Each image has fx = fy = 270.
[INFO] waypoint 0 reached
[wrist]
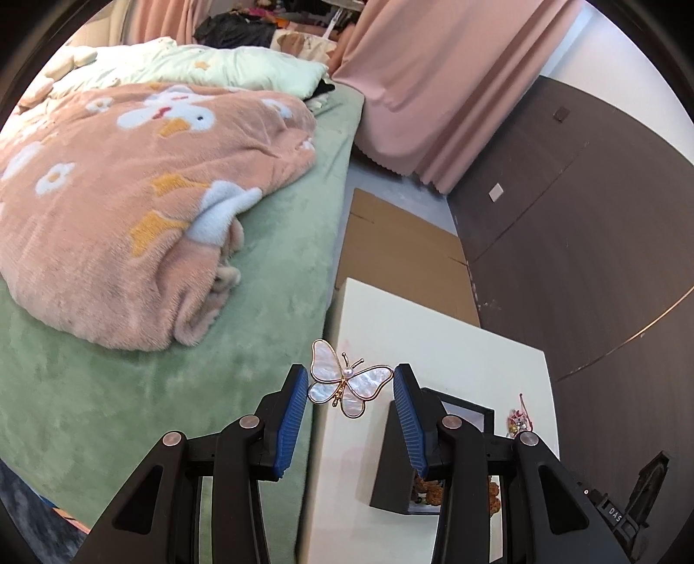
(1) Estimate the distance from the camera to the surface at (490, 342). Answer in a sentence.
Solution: The distance between the lens and the surface at (490, 342) is 37.7 cm.
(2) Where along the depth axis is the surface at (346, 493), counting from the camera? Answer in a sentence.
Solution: The range from the camera to the surface at (346, 493) is 19.3 cm.
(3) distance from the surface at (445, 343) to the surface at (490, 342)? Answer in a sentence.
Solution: The surface at (445, 343) and the surface at (490, 342) are 10.2 cm apart.
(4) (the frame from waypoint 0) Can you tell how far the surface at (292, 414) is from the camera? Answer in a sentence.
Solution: Relative to the camera, the surface at (292, 414) sits at a depth of 8.7 cm.
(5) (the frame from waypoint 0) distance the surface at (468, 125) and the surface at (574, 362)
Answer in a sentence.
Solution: The estimated distance from the surface at (574, 362) to the surface at (468, 125) is 129.6 cm.
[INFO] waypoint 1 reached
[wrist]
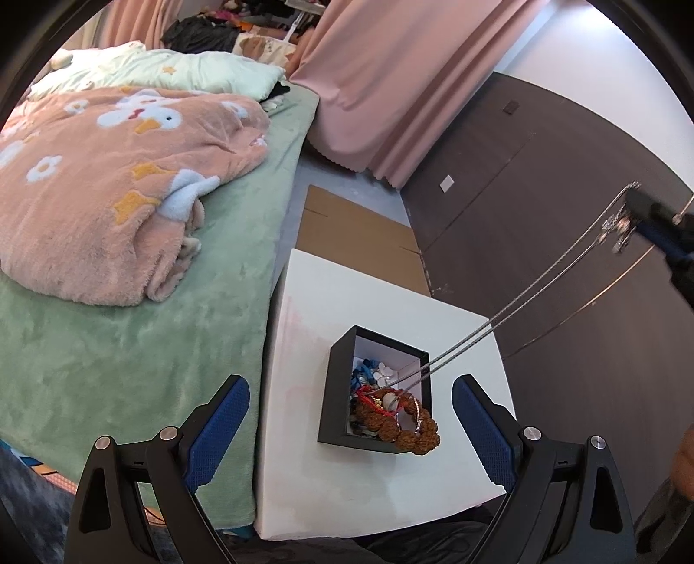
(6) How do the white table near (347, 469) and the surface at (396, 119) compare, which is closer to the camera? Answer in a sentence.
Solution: Looking at the white table near (347, 469) and the surface at (396, 119), what sits nearer the lens is the white table near (347, 469).
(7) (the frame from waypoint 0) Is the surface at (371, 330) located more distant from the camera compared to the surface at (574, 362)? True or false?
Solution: False.
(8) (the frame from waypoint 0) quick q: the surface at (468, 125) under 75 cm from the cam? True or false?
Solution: False.
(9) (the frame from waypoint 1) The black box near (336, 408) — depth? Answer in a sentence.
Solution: The black box near (336, 408) appears at a camera distance of 23.0 cm.
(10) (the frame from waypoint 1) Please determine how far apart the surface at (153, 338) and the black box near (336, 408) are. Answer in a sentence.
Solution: The black box near (336, 408) lies at a distance from the surface at (153, 338) of about 19.2 cm.
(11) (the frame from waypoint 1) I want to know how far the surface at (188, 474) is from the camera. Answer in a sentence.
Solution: From the look of it, the surface at (188, 474) is 5.4 cm from the camera.
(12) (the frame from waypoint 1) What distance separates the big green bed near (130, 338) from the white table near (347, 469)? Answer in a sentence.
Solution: The white table near (347, 469) lies at a distance from the big green bed near (130, 338) of about 25.4 cm.
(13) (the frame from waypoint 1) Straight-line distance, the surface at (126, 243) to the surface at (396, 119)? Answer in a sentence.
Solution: The surface at (126, 243) and the surface at (396, 119) are 150.0 cm apart.
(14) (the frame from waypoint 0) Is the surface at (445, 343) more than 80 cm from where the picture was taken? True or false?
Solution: False.
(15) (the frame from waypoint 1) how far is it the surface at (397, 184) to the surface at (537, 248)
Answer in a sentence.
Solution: Taking depth into account, the surface at (397, 184) and the surface at (537, 248) are 113.5 cm apart.
